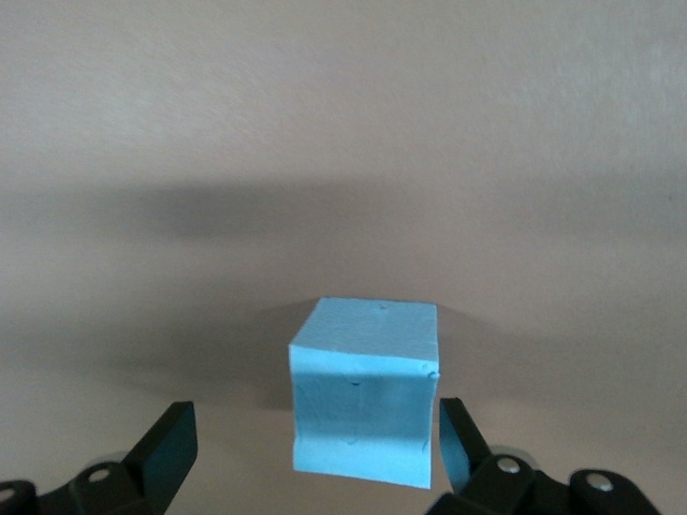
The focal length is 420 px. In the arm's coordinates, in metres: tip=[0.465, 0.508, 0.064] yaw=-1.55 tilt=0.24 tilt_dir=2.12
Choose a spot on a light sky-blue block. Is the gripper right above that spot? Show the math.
Light sky-blue block: pixel (366, 403)
Spot straight below the gripper: (319, 410)
Error right in the image ~ 0.018 m
Error up in the image ~ 0.005 m
Image right, in the arm's axes = (cos(yaw), sin(yaw)) = (cos(-1.55), sin(-1.55)) = (0.021, -1.000)
Image up, in the arm's axes = (-sin(yaw), cos(yaw)) = (1.000, 0.021)
Move = error right * image right + error up * image up = 0.018 * (0.021, -1.000) + 0.005 * (1.000, 0.021) = (0.005, -0.018) m
Goal = tip + move = (0.465, 0.508) + (0.005, -0.018) = (0.470, 0.490) m
Length of the move = sqrt(0.005**2 + (-0.018)**2) = 0.019 m
Lined up (within 0.02 m)? 0.019 < 0.02, so yes
